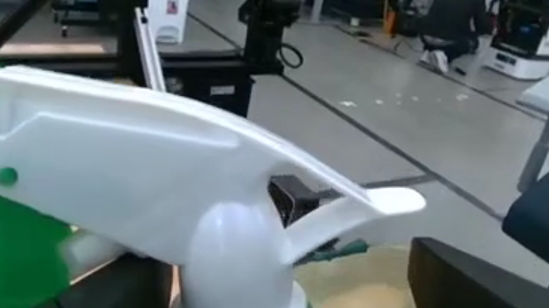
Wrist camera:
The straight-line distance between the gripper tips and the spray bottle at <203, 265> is 2.6 centimeters.
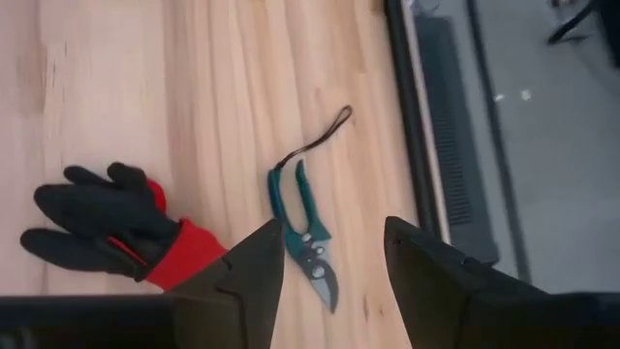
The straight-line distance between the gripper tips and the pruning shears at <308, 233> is 23.7 centimeters.
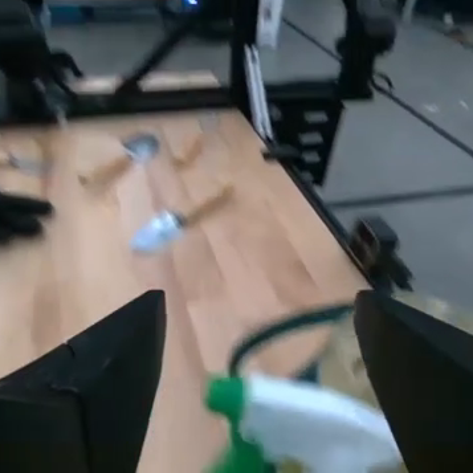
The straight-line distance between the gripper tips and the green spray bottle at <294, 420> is 6.4 centimeters.
